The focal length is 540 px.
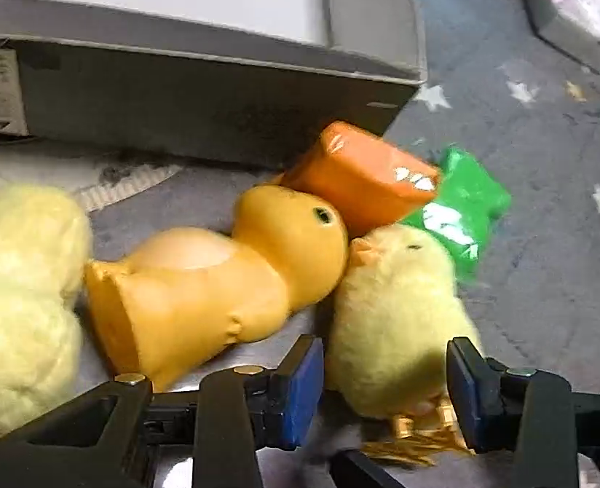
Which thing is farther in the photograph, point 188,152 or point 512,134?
point 512,134

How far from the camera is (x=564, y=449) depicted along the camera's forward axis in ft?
0.226

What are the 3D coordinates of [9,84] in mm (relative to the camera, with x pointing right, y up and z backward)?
(-102, 52, -162)

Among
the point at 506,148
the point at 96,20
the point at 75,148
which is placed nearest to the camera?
the point at 96,20

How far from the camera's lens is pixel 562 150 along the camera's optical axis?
13.44 inches

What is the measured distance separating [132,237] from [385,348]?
107 mm

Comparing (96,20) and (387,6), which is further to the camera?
(387,6)

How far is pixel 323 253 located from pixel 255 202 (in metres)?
0.028

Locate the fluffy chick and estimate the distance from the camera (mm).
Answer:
(394, 317), 168 mm

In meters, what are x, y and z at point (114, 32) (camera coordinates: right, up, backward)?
(-0.060, 0.064, -0.153)

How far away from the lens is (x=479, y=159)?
30.0cm

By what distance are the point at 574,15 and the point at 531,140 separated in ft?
0.478

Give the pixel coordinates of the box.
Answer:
(252, 54)

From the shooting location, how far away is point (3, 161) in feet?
0.651

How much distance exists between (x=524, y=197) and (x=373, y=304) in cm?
17.7

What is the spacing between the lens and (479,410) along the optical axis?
0.341ft

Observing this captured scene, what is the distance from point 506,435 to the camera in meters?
0.100

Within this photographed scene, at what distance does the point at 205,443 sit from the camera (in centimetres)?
7.9

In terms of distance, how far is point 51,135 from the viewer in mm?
196
